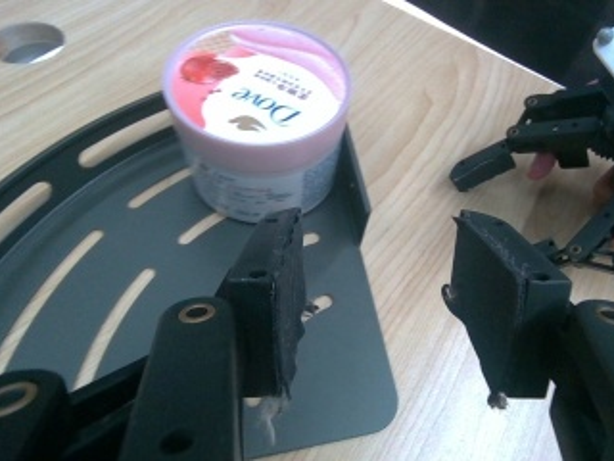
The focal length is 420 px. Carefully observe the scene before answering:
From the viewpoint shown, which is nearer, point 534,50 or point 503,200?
point 503,200

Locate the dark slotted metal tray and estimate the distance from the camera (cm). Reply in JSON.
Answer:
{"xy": [70, 289], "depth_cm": 22.7}

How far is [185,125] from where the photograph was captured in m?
0.201

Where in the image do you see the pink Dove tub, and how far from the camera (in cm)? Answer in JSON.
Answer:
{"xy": [254, 120], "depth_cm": 20.3}

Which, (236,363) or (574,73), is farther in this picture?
(574,73)

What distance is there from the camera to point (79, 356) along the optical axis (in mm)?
209

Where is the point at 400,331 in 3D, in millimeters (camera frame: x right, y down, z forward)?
(51, 55, 224)

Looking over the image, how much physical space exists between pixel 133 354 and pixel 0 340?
63 mm

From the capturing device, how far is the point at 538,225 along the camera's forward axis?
10.50 inches

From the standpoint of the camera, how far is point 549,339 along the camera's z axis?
7.2 cm

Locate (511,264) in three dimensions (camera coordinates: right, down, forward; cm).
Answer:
(3.8, 0.6, 7.5)

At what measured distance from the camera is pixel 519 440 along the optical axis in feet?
0.648

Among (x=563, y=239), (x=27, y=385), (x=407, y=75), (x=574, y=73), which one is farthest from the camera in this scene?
(x=574, y=73)

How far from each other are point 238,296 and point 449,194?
0.231 m

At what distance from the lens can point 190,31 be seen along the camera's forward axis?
1.143ft

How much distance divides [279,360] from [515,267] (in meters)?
0.047

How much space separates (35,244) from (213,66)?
13.7 cm

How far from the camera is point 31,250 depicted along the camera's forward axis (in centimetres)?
23.5

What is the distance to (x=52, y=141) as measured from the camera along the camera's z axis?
0.280 metres
